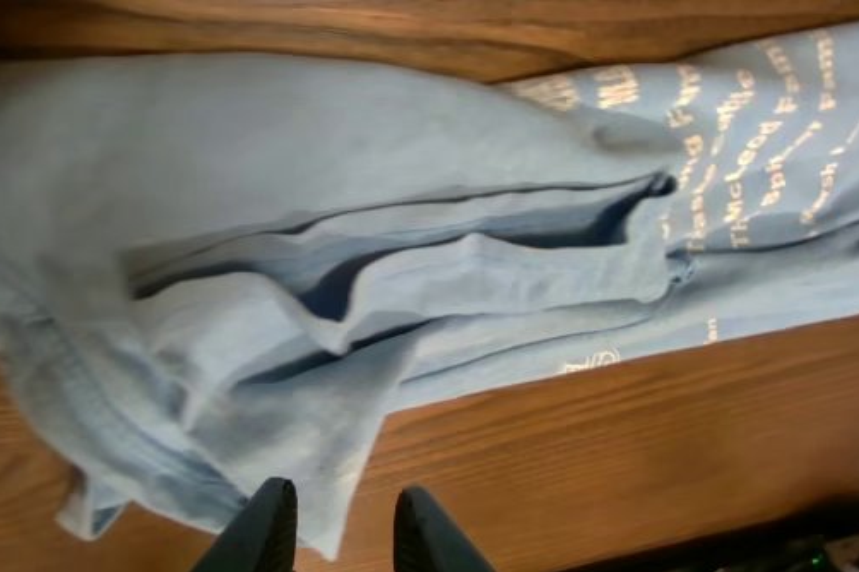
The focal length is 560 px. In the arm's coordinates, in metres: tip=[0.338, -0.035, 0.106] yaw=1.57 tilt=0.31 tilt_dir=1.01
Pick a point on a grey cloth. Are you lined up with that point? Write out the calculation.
Grey cloth: at (262, 249)
Going straight down, the gripper lands at: (265, 245)
Offset right in the image ≈ -0.001 m
Offset up in the image ≈ -0.001 m
Image right, in the arm's axes = (cos(yaw), sin(yaw)) = (cos(1.57), sin(1.57)) = (0.001, 1.000)
Image up, in the arm's axes = (-sin(yaw), cos(yaw)) = (-1.000, 0.001)
Move = offset right · image right + offset up · image up = -0.001 · (0.001, 1.000) + (-0.001) · (-1.000, 0.001) = (0.001, -0.001) m
Target = tip + move = (0.338, -0.035) + (0.001, -0.001) = (0.339, -0.036) m
Length of the move = √(0.001² + (-0.001)²) = 0.001 m
Lined up (within 0.02 m)? 0.001 < 0.02, so yes
